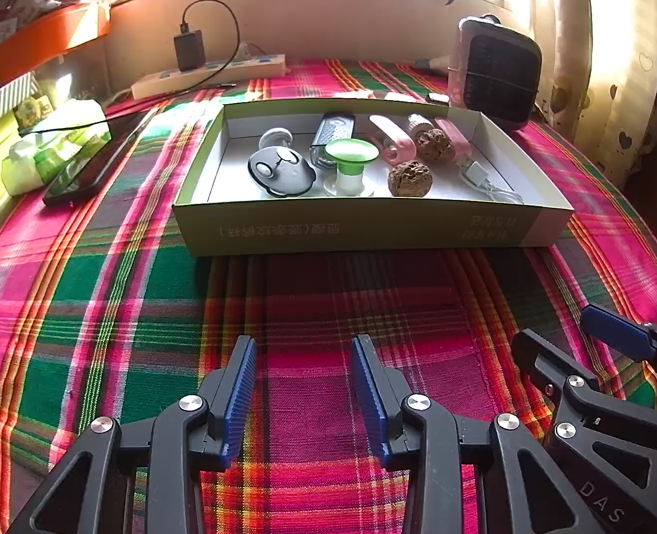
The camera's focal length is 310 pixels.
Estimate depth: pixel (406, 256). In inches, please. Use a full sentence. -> In camera coordinates, pixel (406, 256) has a depth of 6.5 inches.
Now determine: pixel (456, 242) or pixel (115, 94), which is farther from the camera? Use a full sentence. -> Depth comparison of pixel (456, 242) and pixel (115, 94): the farther is pixel (115, 94).
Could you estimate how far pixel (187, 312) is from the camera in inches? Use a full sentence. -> The camera is separated from pixel (187, 312) by 5.4 inches.
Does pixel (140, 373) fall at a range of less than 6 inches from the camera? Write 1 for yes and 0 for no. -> 1
